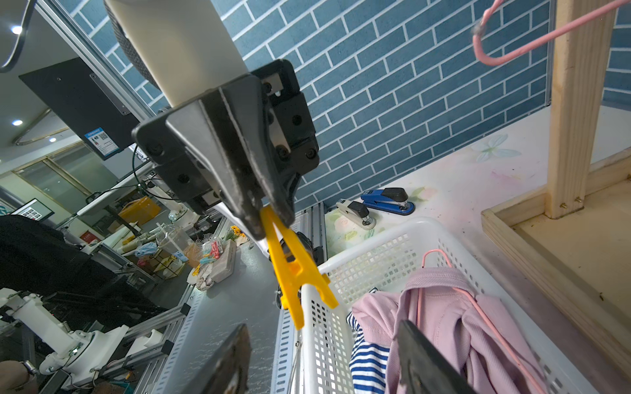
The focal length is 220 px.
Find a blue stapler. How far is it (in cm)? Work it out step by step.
Pixel: (388, 200)
Edges: (362, 193), (413, 203)
Apparent size = √((413 - 362)² + (203 - 193)²) = 52 px
Physical size ≈ 13.7 cm
Distance = focal length · physical size / apparent size = 220 · 13.7 / 52 = 58.0 cm
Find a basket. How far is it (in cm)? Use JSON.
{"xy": [378, 264], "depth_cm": 41.6}
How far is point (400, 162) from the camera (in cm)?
72.2
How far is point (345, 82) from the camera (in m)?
0.597
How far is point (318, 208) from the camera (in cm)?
76.5
